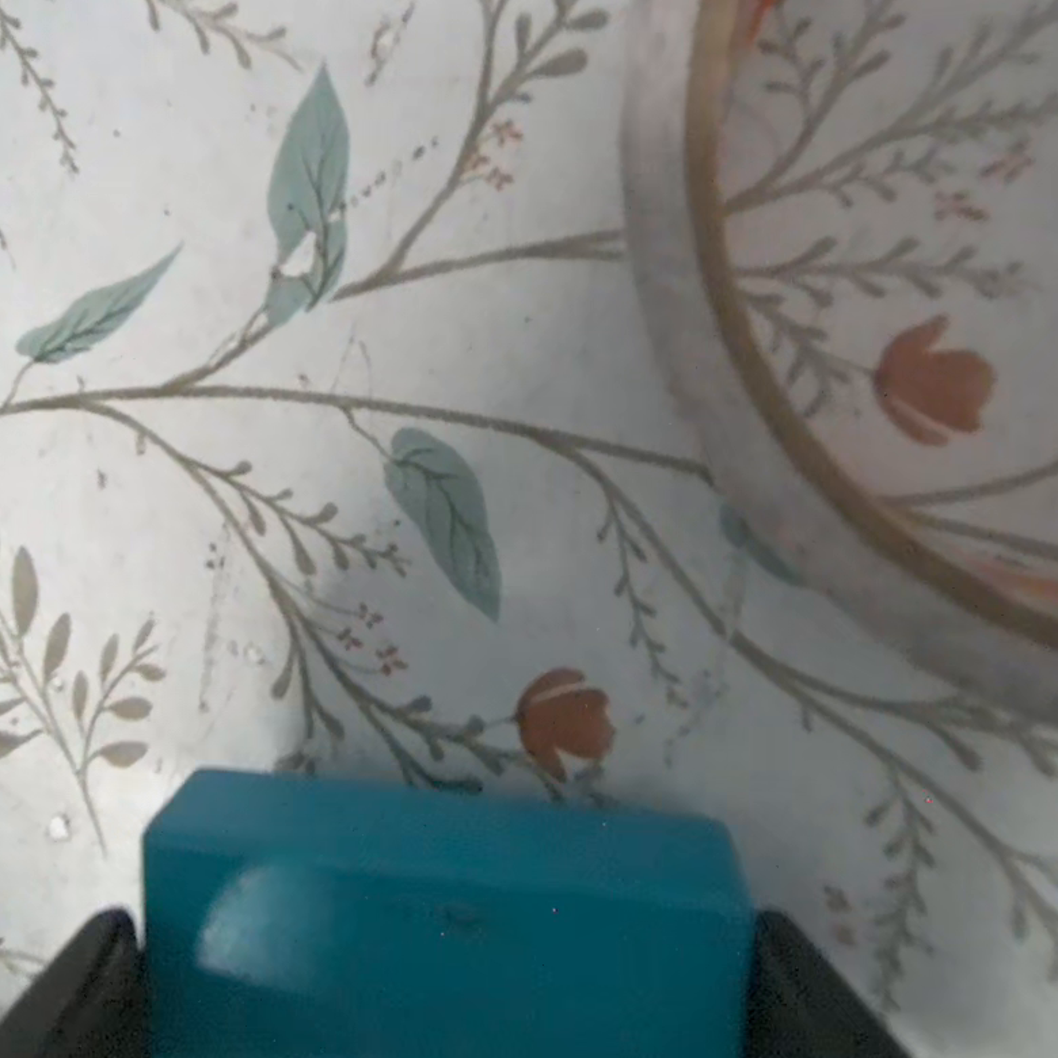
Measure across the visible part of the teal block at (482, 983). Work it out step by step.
Real size ≈ 5.7 cm
Edges: (147, 948), (743, 1011)
Apparent size = sqrt((743 - 147)^2 + (1011 - 948)^2) = 599 px
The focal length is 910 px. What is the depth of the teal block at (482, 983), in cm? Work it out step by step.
Distance = focal length * real size / apparent size = 910 * 5.7 / 599 = 8.7 cm
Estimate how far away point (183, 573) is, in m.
0.124
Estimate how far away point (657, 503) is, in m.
0.105
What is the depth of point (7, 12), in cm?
12.6
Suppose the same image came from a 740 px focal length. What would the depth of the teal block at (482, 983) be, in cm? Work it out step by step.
Distance = focal length * real size / apparent size = 740 * 5.7 / 599 = 7.0 cm
